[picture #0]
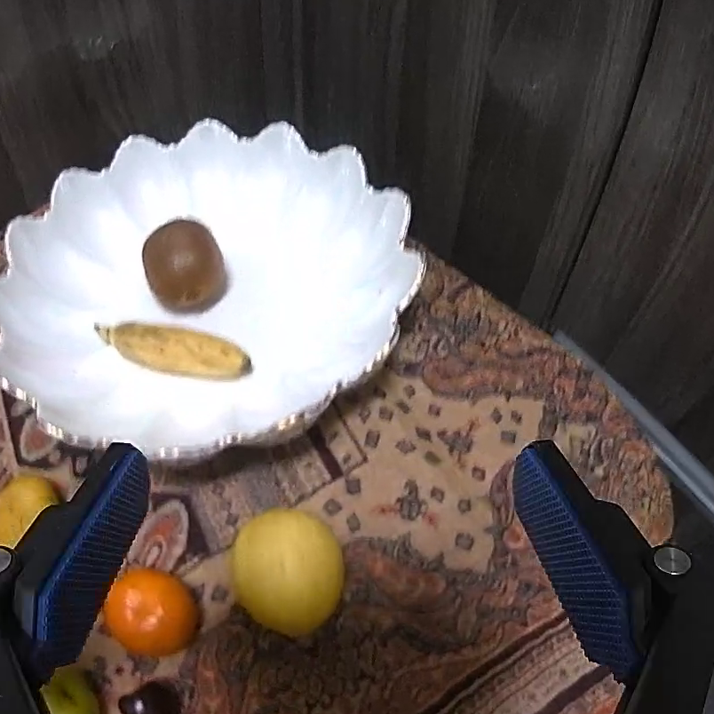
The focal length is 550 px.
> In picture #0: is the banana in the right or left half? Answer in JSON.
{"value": "left"}
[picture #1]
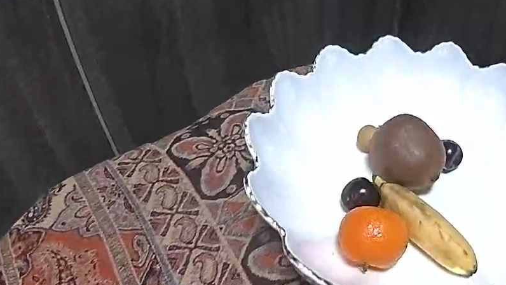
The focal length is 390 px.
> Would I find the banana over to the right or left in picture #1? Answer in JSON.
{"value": "right"}
